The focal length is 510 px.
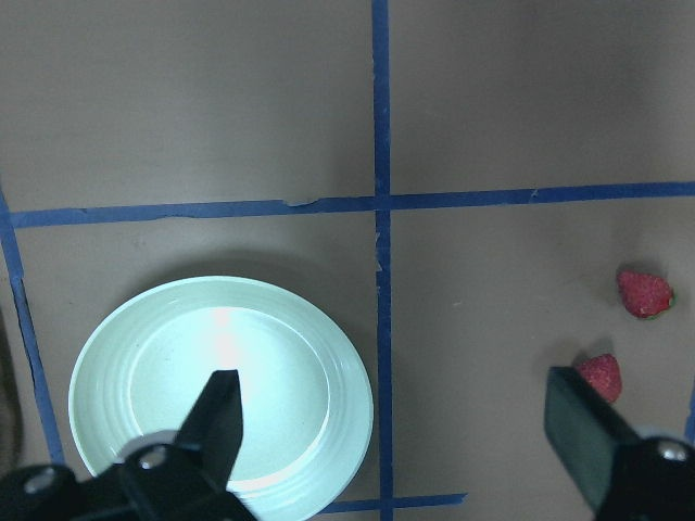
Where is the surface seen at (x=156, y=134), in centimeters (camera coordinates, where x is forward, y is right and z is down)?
(30.7, -12.1, -7.6)

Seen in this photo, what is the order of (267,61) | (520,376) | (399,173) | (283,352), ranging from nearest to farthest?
1. (267,61)
2. (399,173)
3. (283,352)
4. (520,376)

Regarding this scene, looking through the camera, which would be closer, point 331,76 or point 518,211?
point 331,76

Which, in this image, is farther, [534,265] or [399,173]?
[534,265]

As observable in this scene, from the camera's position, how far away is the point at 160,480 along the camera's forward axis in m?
0.09

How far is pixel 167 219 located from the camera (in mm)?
322

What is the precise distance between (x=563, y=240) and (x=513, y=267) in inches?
1.49

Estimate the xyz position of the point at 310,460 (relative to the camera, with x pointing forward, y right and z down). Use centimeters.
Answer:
(36.5, -3.3, 14.5)

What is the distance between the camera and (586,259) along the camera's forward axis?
347mm

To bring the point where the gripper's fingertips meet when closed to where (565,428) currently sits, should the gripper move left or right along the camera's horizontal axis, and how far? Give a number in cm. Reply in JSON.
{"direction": "right", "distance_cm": 4.3}

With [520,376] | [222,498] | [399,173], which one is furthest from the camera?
[520,376]

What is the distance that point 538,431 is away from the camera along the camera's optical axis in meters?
0.38

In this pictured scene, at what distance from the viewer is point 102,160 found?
0.31m

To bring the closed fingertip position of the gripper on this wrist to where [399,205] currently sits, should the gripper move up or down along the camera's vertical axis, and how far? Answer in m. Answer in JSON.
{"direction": "up", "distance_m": 0.073}

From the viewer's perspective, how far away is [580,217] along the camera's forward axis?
339 mm

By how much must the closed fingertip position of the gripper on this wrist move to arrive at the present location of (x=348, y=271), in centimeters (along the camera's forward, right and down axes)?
(17.9, -1.7, -3.0)

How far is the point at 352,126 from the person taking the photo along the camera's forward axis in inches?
12.32

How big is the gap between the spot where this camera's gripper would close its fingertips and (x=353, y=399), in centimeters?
19.7

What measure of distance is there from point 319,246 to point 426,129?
0.10 meters

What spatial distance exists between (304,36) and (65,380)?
0.912 feet

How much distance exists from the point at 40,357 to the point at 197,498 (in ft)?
1.05

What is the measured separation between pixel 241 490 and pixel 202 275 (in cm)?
16.3

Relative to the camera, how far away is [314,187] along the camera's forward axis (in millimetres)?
322

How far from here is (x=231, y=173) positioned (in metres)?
0.32

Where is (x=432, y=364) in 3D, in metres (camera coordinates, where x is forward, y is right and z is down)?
(0.362, 0.055, 0.075)

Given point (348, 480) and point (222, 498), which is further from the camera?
point (348, 480)

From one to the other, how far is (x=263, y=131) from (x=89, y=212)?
121mm
